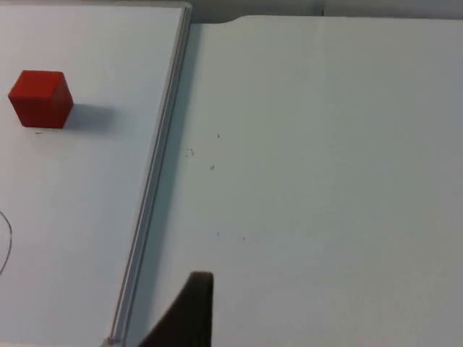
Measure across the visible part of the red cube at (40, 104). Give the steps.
Real size ~ 6.9 cm
Edge pixels: (39, 127), (42, 70)
Size in pixels = sqrt((42 - 39)**2 + (127 - 70)**2) = 57 px
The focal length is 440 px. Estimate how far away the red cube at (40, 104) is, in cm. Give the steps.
Distance = focal length * real size / size in pixels = 440 * 6.9 / 57 = 53.3 cm
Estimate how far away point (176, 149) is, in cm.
54.0
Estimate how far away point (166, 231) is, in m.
0.462
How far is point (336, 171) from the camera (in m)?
0.510
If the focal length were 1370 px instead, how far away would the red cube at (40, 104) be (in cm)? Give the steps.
Distance = focal length * real size / size in pixels = 1370 * 6.9 / 57 = 165.8 cm
